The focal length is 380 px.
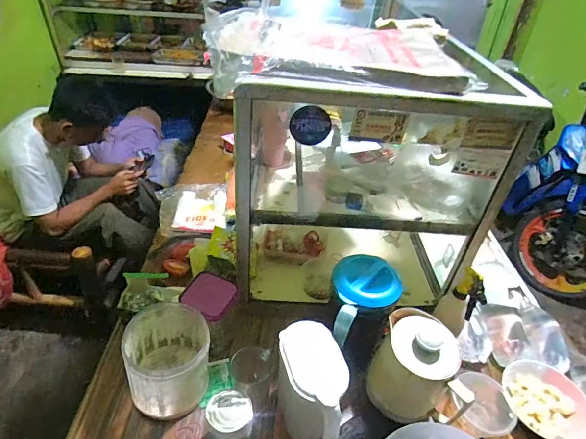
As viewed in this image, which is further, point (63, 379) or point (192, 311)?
point (63, 379)

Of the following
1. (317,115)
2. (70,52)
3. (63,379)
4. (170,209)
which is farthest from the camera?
(70,52)

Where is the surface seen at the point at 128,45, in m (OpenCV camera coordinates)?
(-0.891, -0.941, 2.063)

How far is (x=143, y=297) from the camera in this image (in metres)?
0.84

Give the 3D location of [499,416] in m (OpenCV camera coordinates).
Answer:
(0.393, 0.375, 0.727)

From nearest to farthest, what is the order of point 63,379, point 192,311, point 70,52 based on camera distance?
point 192,311 → point 63,379 → point 70,52

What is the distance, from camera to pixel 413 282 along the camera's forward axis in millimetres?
960

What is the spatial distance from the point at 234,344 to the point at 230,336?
0.069 feet

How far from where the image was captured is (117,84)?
1891 mm

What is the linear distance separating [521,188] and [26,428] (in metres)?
2.50

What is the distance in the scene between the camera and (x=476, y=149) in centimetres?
64.2

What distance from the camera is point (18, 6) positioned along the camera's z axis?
68.75 inches

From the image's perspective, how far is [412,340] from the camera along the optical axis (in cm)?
63.6

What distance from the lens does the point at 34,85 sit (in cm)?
190.2

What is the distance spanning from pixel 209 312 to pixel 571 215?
1.83 metres

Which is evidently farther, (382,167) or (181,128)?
(181,128)

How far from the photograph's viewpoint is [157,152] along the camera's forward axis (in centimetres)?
210.1

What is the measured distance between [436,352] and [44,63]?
2.19m

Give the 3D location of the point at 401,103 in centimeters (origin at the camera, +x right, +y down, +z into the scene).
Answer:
(16.5, -17.7, 58.2)

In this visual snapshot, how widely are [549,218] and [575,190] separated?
0.779ft

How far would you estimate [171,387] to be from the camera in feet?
2.11

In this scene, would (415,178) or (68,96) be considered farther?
(68,96)

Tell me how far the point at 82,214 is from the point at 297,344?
1.25m
